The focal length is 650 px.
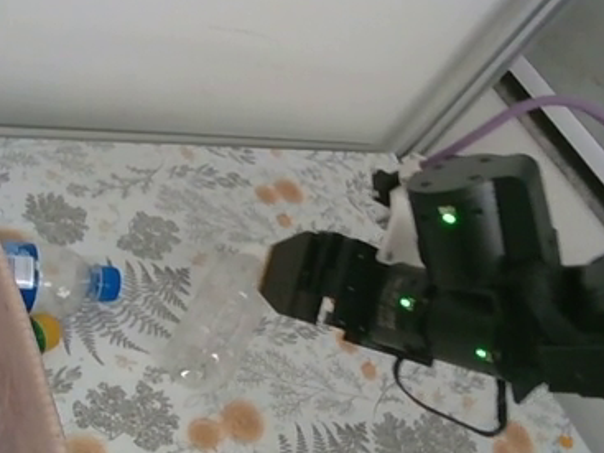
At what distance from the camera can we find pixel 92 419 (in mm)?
488

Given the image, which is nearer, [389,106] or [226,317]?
[226,317]

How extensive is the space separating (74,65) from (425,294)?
448 mm

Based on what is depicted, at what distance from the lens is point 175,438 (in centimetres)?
51.4

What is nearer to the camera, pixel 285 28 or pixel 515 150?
pixel 285 28

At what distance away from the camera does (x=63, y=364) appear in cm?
50.4

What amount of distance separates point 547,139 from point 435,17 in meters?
0.252

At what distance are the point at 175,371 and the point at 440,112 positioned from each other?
0.631m

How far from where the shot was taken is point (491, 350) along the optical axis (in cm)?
35.4

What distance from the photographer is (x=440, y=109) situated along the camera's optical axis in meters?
1.006

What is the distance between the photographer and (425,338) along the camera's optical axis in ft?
1.286

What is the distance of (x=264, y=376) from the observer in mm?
605

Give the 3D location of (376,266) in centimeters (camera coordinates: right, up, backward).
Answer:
(5.0, -2.7, -43.7)

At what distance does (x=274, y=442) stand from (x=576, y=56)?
689mm

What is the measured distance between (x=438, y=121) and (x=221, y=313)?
54.5cm

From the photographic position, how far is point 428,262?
14.11 inches

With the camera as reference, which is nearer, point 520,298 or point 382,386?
point 520,298

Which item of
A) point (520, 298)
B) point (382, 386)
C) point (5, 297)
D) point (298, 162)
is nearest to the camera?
point (5, 297)

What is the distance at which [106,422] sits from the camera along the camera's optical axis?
1.612ft

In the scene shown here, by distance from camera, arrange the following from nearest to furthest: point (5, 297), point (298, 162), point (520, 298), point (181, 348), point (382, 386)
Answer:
point (5, 297) → point (520, 298) → point (181, 348) → point (382, 386) → point (298, 162)

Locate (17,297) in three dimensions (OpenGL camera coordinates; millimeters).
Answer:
(-84, -21, -187)

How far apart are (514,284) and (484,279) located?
0.051 ft

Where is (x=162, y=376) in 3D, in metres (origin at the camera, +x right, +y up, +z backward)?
(-0.119, -0.128, -0.545)
